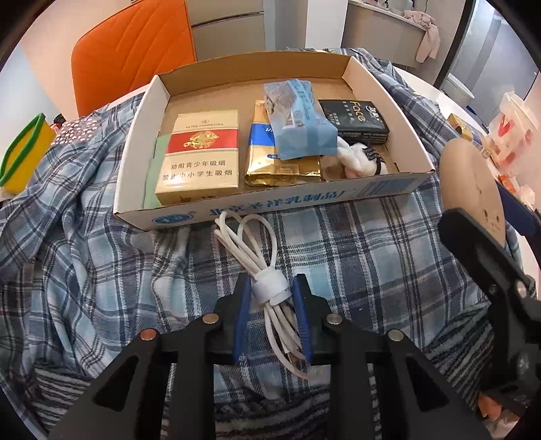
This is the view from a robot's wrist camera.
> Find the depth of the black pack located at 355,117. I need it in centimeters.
Close to 16.1cm.
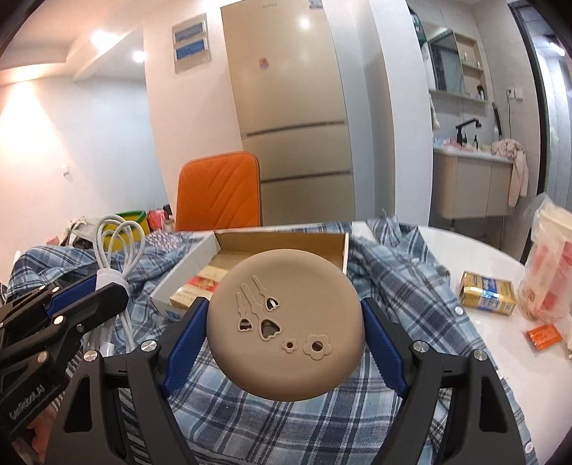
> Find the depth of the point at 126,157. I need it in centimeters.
Close to 240.9cm.
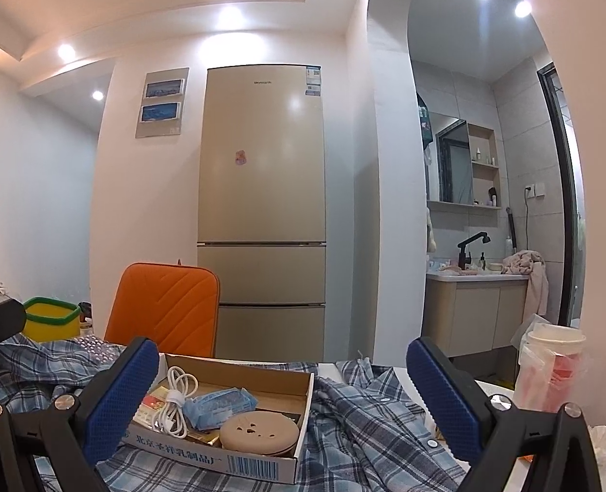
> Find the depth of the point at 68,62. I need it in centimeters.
Close to 154.0cm.
